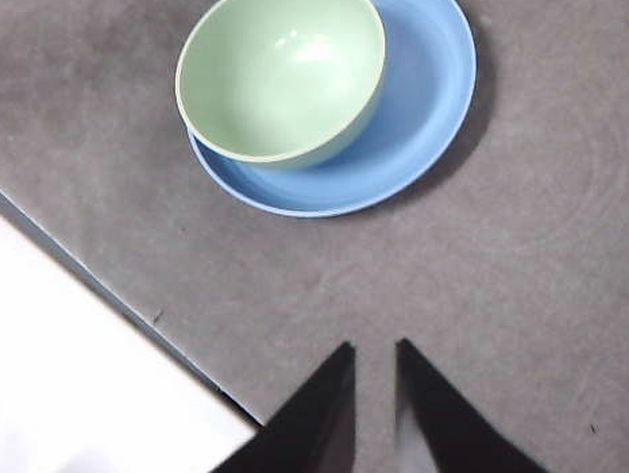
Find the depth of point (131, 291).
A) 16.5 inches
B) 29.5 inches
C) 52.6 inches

A) 16.5 inches

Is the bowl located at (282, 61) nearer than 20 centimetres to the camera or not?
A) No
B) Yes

A) No

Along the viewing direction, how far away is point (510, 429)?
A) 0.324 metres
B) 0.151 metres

A) 0.324 metres

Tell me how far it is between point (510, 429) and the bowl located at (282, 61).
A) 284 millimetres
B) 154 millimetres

A) 284 millimetres

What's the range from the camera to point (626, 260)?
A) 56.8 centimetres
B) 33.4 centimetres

B) 33.4 centimetres

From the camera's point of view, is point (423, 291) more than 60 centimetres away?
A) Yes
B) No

B) No

